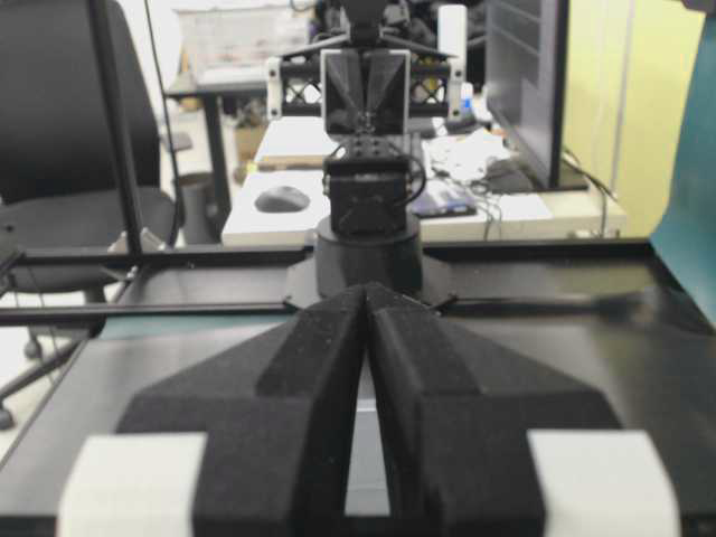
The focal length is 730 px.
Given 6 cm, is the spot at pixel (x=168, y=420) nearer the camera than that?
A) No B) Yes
A

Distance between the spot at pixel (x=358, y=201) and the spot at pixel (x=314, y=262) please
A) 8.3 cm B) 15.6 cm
B

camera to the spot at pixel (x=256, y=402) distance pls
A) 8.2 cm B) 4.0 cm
A

